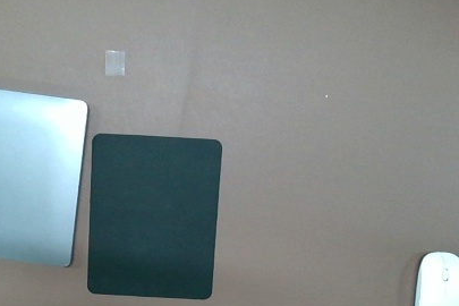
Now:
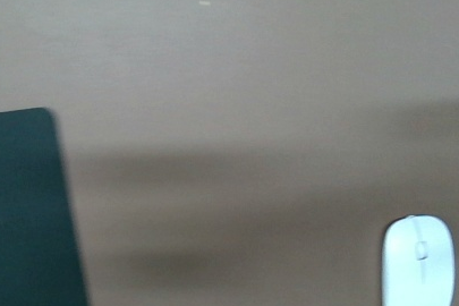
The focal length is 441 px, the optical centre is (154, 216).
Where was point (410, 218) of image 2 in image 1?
[439, 252]
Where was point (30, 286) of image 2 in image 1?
[175, 256]
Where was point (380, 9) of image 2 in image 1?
[431, 117]
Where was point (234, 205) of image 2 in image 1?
[323, 224]
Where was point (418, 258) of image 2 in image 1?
[443, 280]
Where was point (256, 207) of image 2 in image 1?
[337, 228]
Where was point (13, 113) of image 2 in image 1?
[195, 140]
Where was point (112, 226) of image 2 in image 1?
[241, 224]
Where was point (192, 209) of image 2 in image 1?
[295, 221]
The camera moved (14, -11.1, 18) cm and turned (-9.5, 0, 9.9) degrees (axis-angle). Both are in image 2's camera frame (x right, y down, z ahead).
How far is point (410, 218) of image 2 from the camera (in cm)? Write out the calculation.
In image 1: (439, 252)
Lens distortion: small
With the camera's turn undone = (439, 252) rotated by (9.5, 0, -9.9) degrees = (437, 129)
Shift in y = 129 - 218 = -89 px
Pixels from centre = 129 - 216 = -87 px
Depth = (focal length * move down - pixels from centre * move ahead) / shift = (441 * (-11.1) - (-87) * 18) / (-89) = (-4895.1 - (-1566)) / (-89) = -3329.1 / (-89) = 37.4 cm
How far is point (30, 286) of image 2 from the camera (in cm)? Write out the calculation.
In image 1: (175, 256)
Lens distortion: small
With the camera's turn undone = (175, 256) rotated by (9.5, 0, -9.9) degrees = (175, 179)
Shift in x = 175 - 30 = 145 px
Pixels from centre = 175 - 154 = 21 px
Depth = (focal length * move right - pixels from centre * move ahead) / shift = (441 * 14 - 21 * 18) / 145 = (6174 - 378) / 145 = 5796 / 145 = 40.0 cm
